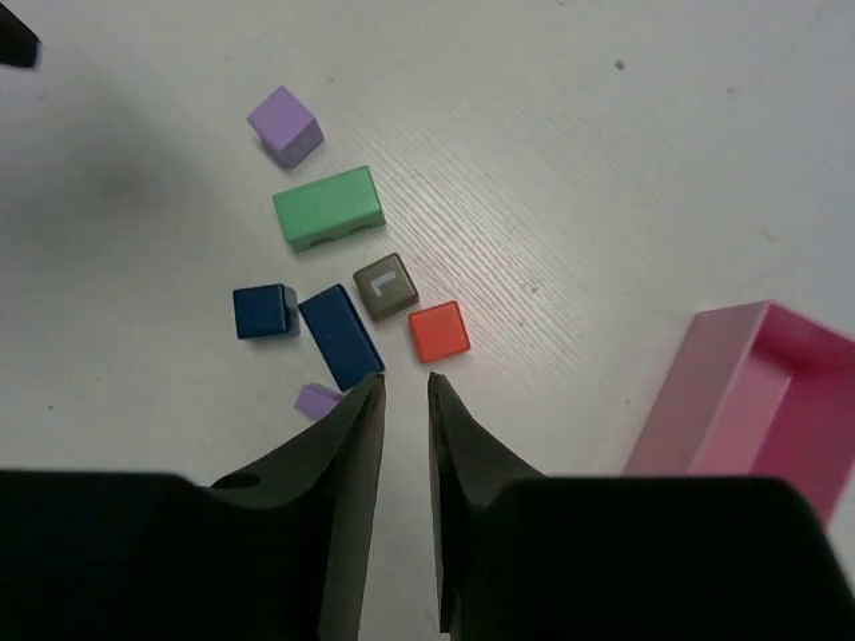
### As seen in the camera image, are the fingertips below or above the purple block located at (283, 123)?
below

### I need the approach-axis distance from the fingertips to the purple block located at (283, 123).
20.5 centimeters

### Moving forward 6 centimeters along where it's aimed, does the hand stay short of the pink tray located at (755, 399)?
yes

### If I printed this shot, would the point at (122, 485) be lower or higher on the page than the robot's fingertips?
lower

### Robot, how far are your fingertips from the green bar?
18.5 centimeters

